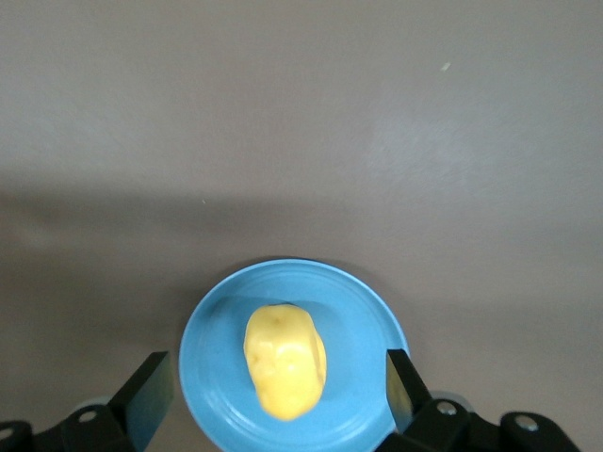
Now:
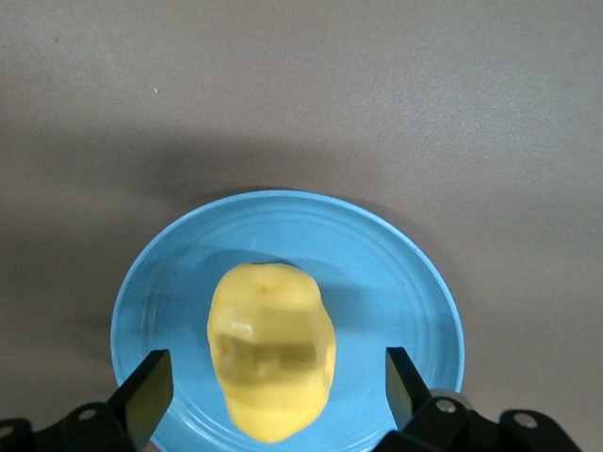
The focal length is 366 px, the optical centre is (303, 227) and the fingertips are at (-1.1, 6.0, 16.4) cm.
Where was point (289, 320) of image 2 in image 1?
[294, 339]
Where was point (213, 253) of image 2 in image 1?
[244, 300]
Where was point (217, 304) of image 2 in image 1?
[249, 331]
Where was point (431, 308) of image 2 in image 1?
[387, 332]
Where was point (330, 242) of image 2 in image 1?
[318, 289]
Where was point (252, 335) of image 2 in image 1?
[272, 349]
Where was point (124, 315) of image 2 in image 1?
[188, 345]
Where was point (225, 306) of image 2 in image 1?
[255, 332]
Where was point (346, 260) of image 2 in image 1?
[329, 299]
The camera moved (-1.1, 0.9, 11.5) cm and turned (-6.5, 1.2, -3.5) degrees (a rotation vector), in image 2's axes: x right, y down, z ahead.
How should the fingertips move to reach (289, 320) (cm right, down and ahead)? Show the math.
Same point in image 1: (294, 339)
Lens distortion: small
With the camera's turn undone = (294, 339) rotated by (6.5, -1.2, 3.5) degrees = (281, 294)
Parallax in y = 294 - 320 = -26 px
Pixels from centre = 294 - 227 = 67 px
Depth = (focal length * move down - pixels from centre * move ahead) / parallax = (366 * 0.9 - 67 * 11.5) / (-26) = (329.4 - 770.5) / (-26) = -441.1 / (-26) = 17.0 cm
Right of the camera = (x - centre x) * depth / focal length = (289 - 303) * 17.0 / 366 = -0.7 cm
Down from the camera = (y - centre y) * depth / focal length = (320 - 227) * 17.0 / 366 = 4.3 cm
Offset = (right, down, depth) - fingertips = (-0.7, 4.3, 17.0) - (-1.1, 6.0, 16.4) = (0.4, -1.7, 0.6) cm
Between the fingers? maybe
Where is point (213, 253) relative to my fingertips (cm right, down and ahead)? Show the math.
Same point in image 1: (244, 300)
Lens distortion: small, but the shift is too small to rely on once the turn is undone
Estimated depth: about 20.3 cm
Right of the camera = (x - centre x) * depth / focal length = (213 - 303) * 20.3 / 366 = -5.0 cm
Down from the camera = (y - centre y) * depth / focal length = (253 - 227) * 20.3 / 366 = 1.4 cm
Offset = (right, down, depth) - fingertips = (-5.0, 1.4, 20.3) - (-1.1, 6.0, 16.4) = (-3.9, -4.6, 3.9) cm
Between the fingers? no
